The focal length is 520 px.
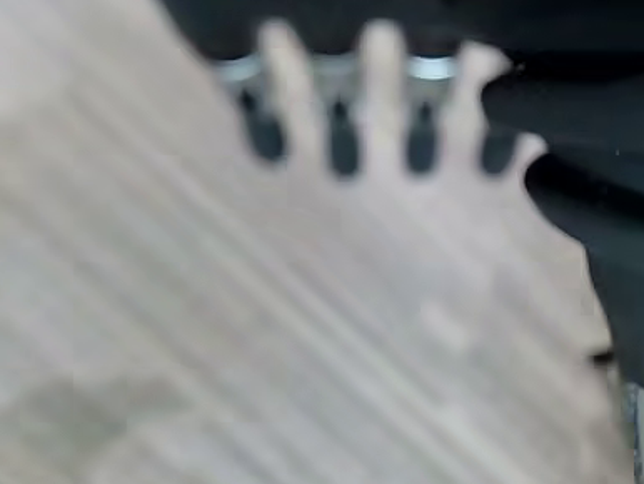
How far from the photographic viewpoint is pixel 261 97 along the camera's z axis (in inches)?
5.16

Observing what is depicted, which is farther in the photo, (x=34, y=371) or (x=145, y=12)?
(x=145, y=12)

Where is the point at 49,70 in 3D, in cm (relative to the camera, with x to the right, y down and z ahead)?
(-17.9, -11.4, 39.0)

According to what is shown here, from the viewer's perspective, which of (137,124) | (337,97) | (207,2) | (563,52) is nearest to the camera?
(563,52)

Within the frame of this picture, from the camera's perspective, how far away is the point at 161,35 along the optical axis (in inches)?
17.36

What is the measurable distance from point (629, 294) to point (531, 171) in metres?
0.03

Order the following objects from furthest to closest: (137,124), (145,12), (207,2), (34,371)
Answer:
(145,12) > (137,124) > (34,371) > (207,2)

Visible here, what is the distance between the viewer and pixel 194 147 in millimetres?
406

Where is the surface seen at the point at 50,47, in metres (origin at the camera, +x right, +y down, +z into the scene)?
(-0.182, -0.132, 0.399)

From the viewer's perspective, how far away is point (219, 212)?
0.39 meters

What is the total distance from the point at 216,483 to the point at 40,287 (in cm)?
14.8

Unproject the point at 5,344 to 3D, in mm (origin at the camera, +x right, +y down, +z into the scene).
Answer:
(-163, 55, 303)

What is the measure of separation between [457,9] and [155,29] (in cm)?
41.4

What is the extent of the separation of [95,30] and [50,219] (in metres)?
0.16

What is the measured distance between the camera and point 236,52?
113 millimetres

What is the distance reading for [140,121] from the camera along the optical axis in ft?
1.31

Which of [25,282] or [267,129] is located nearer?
[267,129]

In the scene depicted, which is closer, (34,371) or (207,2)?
(207,2)

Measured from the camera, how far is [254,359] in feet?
1.14

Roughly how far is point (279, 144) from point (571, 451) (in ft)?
1.35

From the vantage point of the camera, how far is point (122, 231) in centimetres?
35.7

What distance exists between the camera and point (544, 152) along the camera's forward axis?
86 millimetres

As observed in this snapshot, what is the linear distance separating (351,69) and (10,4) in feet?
1.23
